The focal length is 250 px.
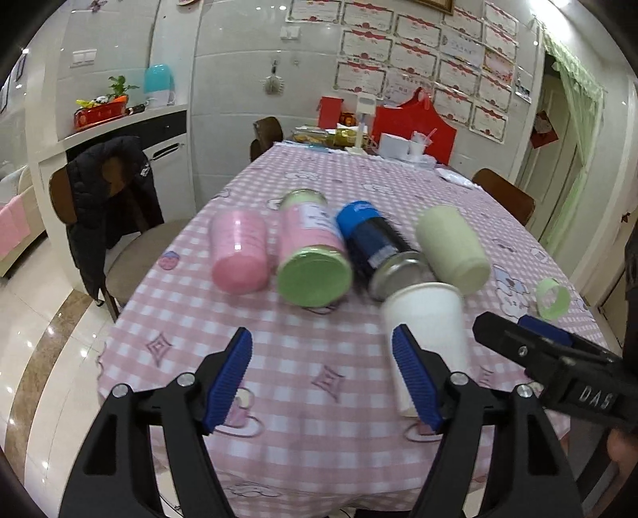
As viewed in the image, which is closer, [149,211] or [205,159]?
[149,211]

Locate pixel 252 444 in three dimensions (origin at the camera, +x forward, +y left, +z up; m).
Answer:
(0.127, 0.046, -0.118)

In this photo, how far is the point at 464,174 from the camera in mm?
1280

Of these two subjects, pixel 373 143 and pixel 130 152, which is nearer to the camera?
pixel 130 152

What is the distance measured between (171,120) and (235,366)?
1457 millimetres

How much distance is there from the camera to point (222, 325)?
20.1 cm

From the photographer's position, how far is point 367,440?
139 mm

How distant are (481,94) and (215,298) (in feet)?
5.379

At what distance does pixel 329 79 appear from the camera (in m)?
1.018

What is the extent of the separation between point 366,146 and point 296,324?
2.829 feet

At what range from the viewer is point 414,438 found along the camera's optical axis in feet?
0.461

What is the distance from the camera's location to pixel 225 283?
0.214 metres

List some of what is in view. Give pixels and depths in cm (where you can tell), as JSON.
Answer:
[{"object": "blue can", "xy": [379, 247], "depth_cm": 22.8}, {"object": "dark jacket", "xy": [107, 200]}, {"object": "pink checked tablecloth", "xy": [303, 350], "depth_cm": 19.5}, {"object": "small green cup", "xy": [551, 298]}, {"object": "pale green cup", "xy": [454, 247], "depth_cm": 25.3}, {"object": "green lid", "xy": [312, 259], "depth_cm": 19.7}]

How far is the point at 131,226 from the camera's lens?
0.790 meters

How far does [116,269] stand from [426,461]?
92.6cm

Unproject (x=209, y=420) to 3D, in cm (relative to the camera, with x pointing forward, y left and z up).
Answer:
(6.1, 3.5, -4.9)

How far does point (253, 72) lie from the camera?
987mm
